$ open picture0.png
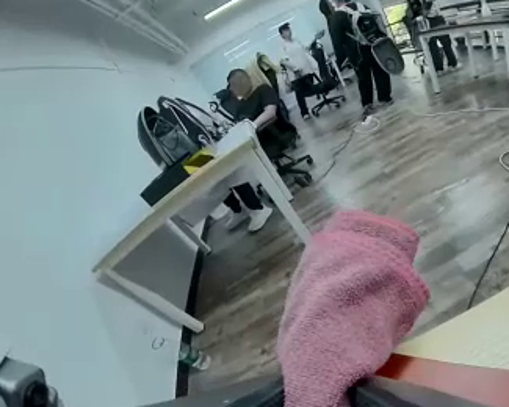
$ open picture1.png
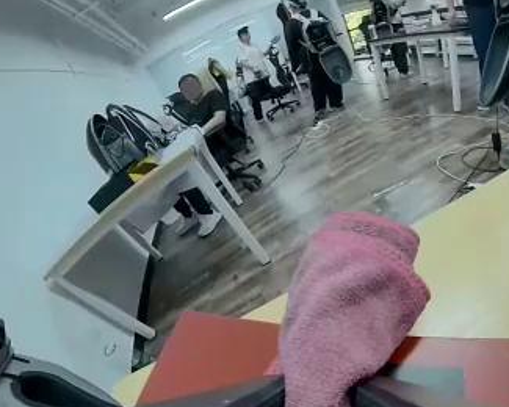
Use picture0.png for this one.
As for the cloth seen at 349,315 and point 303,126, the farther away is point 303,126.
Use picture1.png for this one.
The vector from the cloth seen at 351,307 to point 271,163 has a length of 8.3 feet.
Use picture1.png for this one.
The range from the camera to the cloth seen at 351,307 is 0.3 feet.
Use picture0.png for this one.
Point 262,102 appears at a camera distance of 6.6 feet.
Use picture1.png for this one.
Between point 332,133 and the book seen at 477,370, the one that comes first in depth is the book seen at 477,370.
